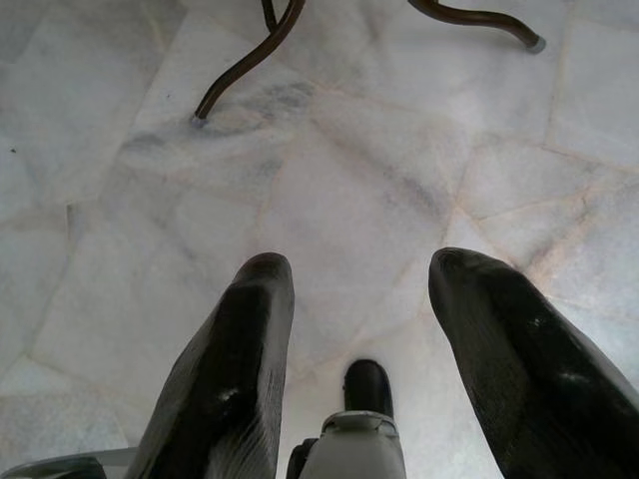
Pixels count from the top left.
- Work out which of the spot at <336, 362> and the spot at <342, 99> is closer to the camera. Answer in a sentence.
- Weighing the spot at <336, 362> against the spot at <342, 99> for camera distance, the nearer is the spot at <336, 362>.
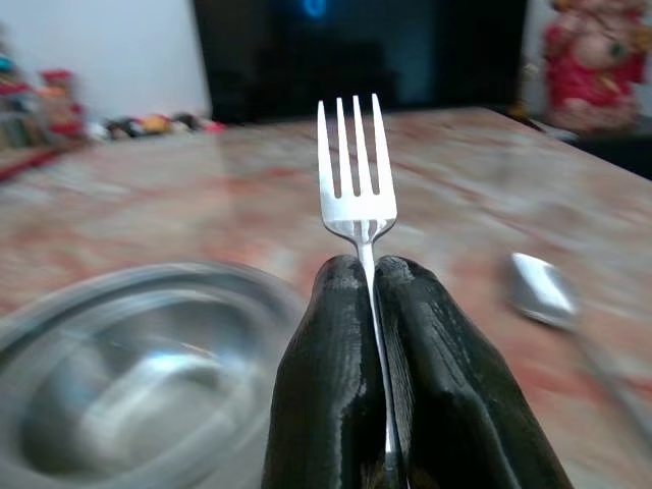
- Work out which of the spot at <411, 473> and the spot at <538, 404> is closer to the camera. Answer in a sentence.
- Weighing the spot at <411, 473> against the spot at <538, 404> for camera distance, the nearer is the spot at <411, 473>.
